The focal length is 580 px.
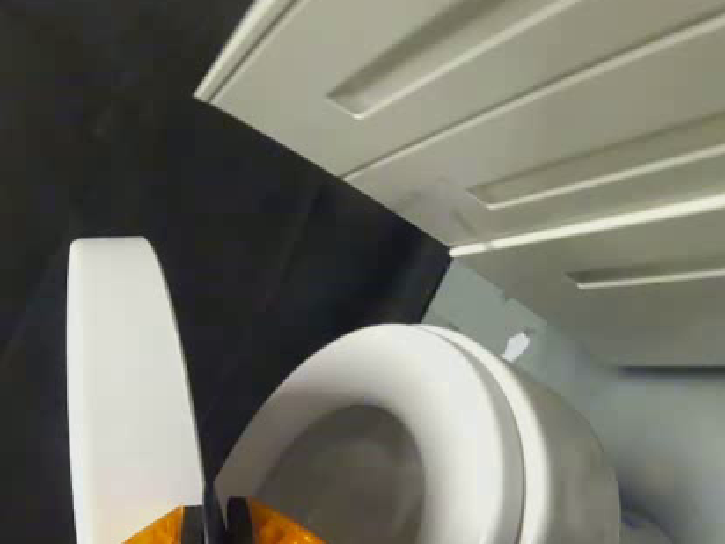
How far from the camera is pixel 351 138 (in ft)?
1.145

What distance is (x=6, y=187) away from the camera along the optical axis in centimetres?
77.5

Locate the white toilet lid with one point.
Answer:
(125, 395)

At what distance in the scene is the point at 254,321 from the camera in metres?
1.006

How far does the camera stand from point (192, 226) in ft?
3.095

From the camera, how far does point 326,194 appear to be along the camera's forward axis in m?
1.077

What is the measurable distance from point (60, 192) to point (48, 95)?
0.196m

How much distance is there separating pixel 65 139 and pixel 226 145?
0.920 feet

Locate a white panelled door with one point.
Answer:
[565, 62]

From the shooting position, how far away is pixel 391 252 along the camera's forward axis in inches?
45.70

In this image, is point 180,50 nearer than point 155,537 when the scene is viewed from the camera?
No

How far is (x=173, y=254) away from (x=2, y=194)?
0.309 meters

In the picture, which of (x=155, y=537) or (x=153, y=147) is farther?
(x=153, y=147)

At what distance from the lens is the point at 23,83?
78.8 cm

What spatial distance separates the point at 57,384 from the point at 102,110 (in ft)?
1.755

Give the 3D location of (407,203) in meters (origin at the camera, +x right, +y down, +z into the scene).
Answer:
(0.032, -0.053, 0.395)

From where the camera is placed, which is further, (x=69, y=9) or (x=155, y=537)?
(x=69, y=9)

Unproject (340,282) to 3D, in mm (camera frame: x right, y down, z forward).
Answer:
(-41, 23, 1099)

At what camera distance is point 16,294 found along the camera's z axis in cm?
78.2
